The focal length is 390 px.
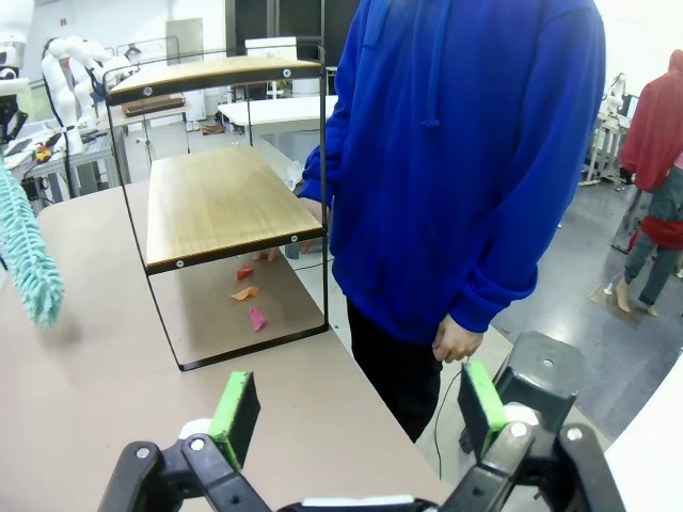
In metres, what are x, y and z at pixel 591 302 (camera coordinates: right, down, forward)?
(1.456, 0.218, 1.904)

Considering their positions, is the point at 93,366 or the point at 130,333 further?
the point at 130,333

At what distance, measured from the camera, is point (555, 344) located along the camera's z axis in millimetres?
1114

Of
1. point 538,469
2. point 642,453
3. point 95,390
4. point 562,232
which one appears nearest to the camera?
point 538,469

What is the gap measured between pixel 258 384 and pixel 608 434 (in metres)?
1.483

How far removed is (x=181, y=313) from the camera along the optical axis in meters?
0.547

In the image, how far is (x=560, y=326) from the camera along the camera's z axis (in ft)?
5.712

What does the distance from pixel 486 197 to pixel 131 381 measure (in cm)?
50.8

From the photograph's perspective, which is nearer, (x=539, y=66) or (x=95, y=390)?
(x=539, y=66)

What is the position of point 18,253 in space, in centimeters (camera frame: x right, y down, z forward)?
(-48.7, -1.7, 43.1)

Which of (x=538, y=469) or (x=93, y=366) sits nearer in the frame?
(x=538, y=469)

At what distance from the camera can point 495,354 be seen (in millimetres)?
1602

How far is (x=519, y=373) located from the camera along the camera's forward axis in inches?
39.94

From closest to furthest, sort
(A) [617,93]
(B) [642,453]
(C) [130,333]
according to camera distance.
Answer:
(B) [642,453] → (C) [130,333] → (A) [617,93]

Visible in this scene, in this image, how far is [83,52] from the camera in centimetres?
159.1

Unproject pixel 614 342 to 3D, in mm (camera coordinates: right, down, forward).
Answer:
(1410, 404, 1610)

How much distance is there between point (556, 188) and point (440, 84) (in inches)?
7.15

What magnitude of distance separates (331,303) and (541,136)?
5.473 feet

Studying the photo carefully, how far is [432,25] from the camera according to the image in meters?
0.396

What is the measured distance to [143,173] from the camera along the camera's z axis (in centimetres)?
304.6

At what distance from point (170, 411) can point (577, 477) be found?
16.98 inches

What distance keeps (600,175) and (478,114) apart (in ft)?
14.660

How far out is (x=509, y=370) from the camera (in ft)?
3.393
